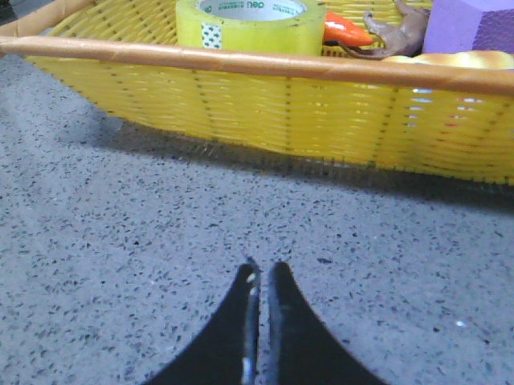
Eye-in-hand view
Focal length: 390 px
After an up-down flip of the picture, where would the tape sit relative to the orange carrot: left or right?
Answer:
Left.
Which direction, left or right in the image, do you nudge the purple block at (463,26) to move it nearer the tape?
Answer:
Left.
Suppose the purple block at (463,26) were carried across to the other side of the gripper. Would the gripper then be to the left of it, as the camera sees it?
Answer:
No.
